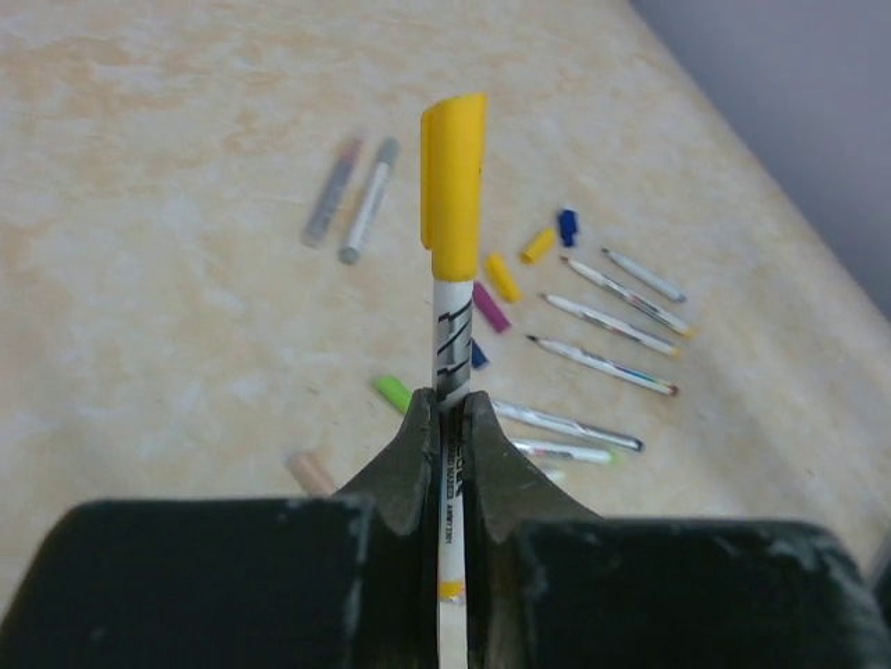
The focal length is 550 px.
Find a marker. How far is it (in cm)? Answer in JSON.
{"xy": [577, 354], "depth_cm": 41.4}
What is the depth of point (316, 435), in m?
0.320
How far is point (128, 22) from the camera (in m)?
0.394
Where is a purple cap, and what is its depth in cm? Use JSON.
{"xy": [493, 312], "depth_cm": 39.8}
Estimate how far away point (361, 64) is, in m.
0.469
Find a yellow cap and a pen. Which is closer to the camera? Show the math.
Yellow cap: at (453, 124), depth ≈ 11.5 cm
Pen: at (539, 418), depth ≈ 37.6 cm
Comparison: 11.5 < 37.6
Closer: yellow cap
